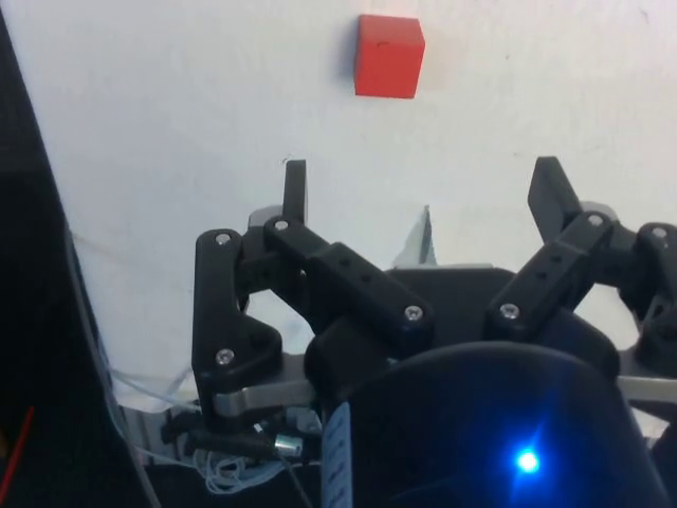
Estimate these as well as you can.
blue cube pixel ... Blue cube not found
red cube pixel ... (388,55)
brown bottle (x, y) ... Not in this picture
